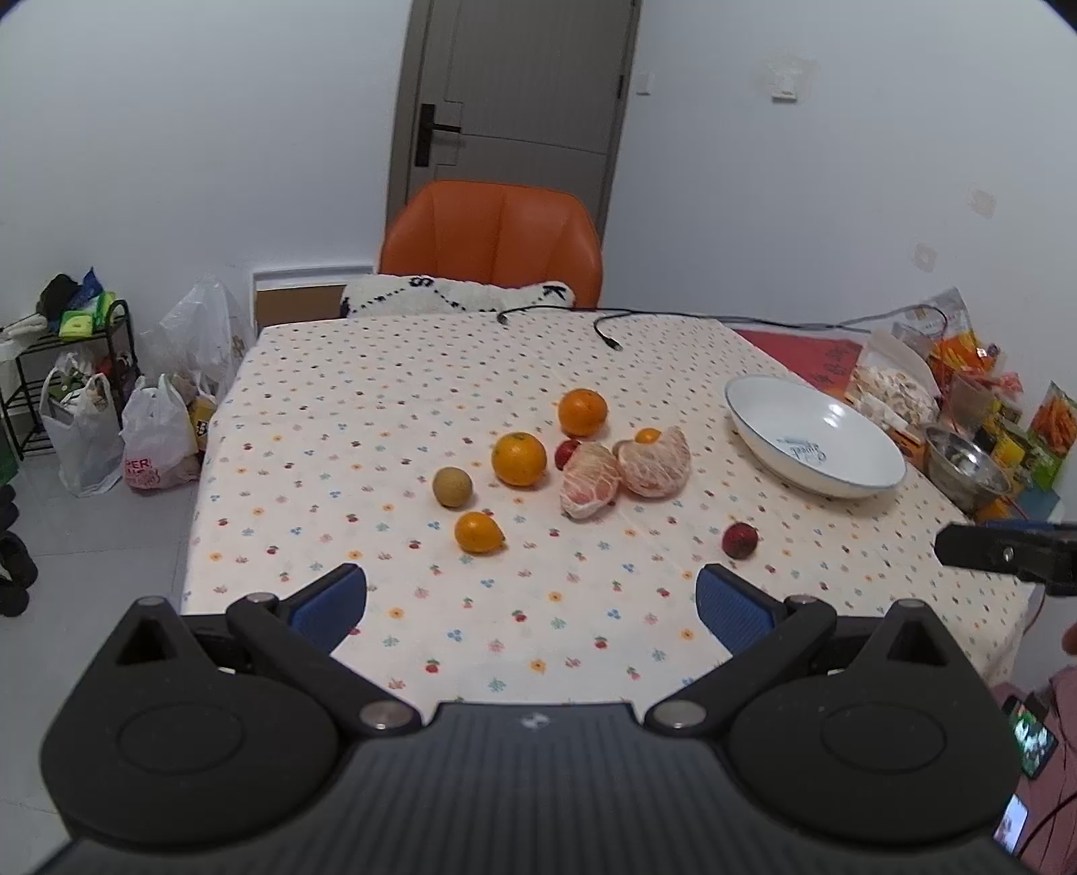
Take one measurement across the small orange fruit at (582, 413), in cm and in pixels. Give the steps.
Physical span ≈ 4.1 cm
Endpoints: (558, 413), (607, 413)
Span in the image = 607 - 558 = 49 px
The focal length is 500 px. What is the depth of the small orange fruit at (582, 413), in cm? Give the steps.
Distance = focal length * physical span / span in the image = 500 * 4.1 / 49 = 41.8 cm
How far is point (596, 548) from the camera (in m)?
0.32
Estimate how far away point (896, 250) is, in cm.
84.5
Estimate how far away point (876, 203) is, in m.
0.86
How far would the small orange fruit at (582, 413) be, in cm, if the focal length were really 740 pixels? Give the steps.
Distance = focal length * physical span / span in the image = 740 * 4.1 / 49 = 61.9 cm
